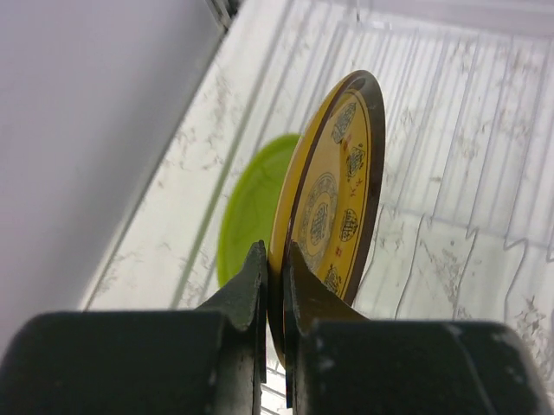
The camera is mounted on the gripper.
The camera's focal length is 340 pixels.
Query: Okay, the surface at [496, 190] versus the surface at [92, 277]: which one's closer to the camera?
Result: surface at [496, 190]
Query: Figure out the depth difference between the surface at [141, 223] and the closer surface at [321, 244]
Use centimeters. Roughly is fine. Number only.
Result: 19
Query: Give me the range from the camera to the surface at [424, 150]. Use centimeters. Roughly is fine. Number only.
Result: 33
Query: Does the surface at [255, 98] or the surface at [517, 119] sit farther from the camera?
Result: surface at [255, 98]
